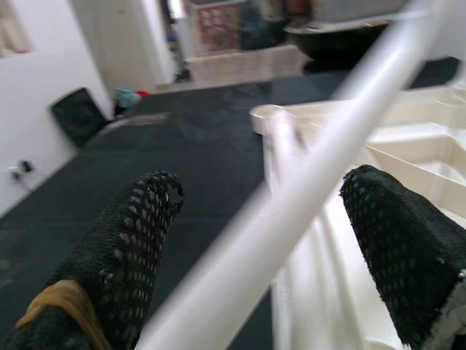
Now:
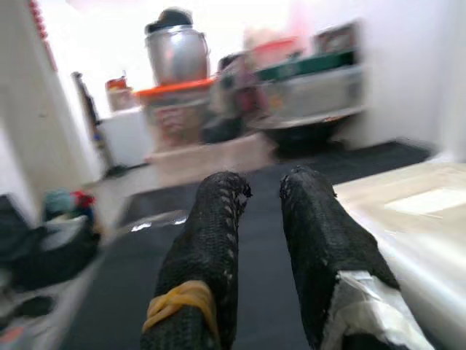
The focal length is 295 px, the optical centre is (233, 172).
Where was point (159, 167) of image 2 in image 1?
[197, 72]
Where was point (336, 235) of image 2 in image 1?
on the gripper
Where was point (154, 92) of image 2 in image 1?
out of view
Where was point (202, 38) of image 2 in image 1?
out of view
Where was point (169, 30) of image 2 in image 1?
out of view
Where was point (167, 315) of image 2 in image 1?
on the gripper
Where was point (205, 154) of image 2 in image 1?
[244, 62]
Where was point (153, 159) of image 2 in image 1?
[192, 63]
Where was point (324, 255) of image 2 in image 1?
on the gripper
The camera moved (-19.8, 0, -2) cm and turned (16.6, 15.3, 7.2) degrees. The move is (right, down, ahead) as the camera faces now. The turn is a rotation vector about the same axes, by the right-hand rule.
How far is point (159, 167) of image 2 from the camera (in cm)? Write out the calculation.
In image 1: (197, 72)
Lens distortion: small
Corrected for the turn = (197, 72) rotated by (-16.6, -15.3, -7.2) degrees = (109, 168)
Disparity in x = 109 - 159 = -50 px
Pixels from centre = 109 - 233 = -124 px
Depth = (focal length · move right - pixels from centre · move ahead) / disparity = (295 · (-19.8) - (-124) · (-2)) / (-50) = (-5841 - 248) / (-50) = -6089 / (-50) = 121.8 cm
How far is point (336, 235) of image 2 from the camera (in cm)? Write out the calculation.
In image 1: it moves with the camera, so can't triangulate
Estimated depth ≈ 6.3 cm
